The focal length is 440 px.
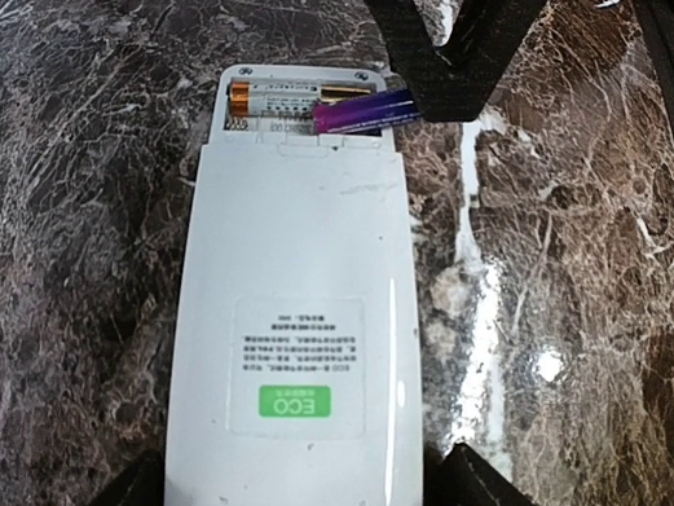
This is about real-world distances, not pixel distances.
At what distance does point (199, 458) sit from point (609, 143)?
0.174 metres

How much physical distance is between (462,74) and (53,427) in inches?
5.44

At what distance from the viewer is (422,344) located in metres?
0.114

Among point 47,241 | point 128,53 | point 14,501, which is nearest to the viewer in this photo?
point 14,501

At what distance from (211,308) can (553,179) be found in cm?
11.7

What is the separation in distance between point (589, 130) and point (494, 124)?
0.143ft

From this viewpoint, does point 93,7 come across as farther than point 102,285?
Yes

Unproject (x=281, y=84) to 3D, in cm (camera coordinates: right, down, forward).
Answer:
(-1.6, -5.0, 12.6)

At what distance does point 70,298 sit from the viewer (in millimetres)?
110

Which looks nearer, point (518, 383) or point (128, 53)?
point (518, 383)

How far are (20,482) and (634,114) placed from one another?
0.845 ft

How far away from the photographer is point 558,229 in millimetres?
131

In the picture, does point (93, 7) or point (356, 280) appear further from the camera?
point (93, 7)

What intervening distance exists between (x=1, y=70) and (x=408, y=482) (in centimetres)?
21.2

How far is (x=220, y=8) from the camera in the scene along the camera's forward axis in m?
0.160

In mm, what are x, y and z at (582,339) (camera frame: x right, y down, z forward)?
(74, 26, 118)

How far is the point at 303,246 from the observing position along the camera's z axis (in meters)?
0.103

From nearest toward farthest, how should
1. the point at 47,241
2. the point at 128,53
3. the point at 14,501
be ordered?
the point at 14,501, the point at 47,241, the point at 128,53

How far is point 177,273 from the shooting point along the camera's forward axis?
11.6 centimetres

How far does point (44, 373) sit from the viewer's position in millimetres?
100

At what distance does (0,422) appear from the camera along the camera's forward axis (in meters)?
0.093

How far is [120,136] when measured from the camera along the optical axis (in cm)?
13.2

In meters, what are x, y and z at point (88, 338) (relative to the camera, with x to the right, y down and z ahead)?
(-0.067, 0.024, 0.106)
